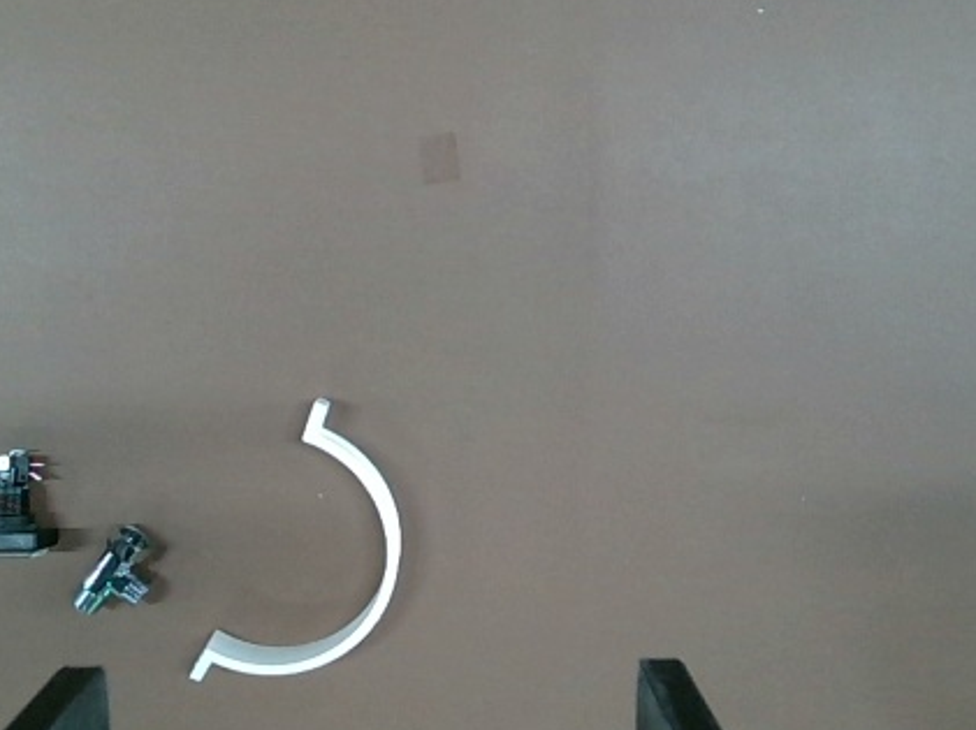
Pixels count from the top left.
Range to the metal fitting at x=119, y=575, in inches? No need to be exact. ~22 inches
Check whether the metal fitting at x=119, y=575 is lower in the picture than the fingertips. no
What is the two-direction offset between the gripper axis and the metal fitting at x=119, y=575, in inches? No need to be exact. left by 7 inches, down by 5 inches
